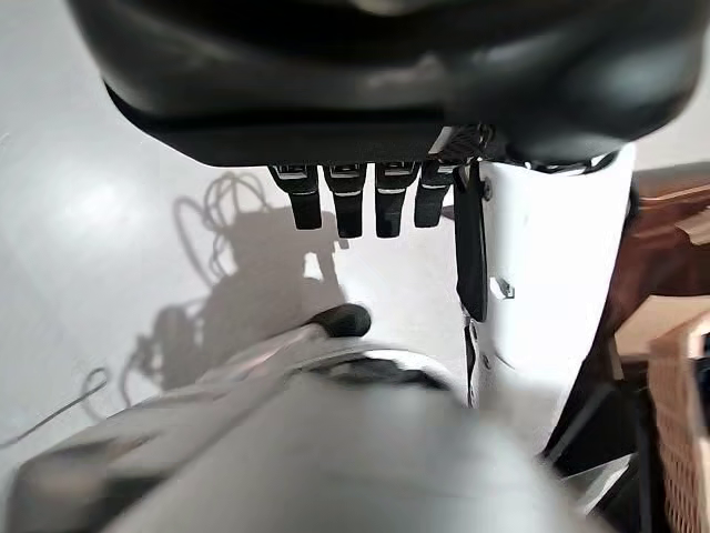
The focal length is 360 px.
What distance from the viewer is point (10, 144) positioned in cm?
48.5

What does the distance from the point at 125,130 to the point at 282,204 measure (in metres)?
0.24

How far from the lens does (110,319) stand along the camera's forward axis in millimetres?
498

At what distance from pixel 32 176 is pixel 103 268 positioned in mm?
158

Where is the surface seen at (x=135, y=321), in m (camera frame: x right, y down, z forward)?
(-0.318, 0.083, 0.501)

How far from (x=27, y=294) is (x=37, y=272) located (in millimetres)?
32

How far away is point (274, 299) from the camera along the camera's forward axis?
514mm

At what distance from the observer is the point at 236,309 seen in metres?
0.51

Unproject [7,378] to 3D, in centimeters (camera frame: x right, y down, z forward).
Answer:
(-48.6, 15.8, 48.5)

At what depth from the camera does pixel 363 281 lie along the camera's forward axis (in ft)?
1.69

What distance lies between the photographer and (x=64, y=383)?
49.0 centimetres

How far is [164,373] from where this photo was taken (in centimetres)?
50.0

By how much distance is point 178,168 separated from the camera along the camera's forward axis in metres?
0.51

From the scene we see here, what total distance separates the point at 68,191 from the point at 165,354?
10.40 inches

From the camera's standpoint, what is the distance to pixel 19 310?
19.17 inches

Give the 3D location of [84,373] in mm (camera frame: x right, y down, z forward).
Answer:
(-383, 154, 492)

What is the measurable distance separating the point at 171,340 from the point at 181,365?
0.04m

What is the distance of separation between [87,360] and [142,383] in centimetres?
8.1
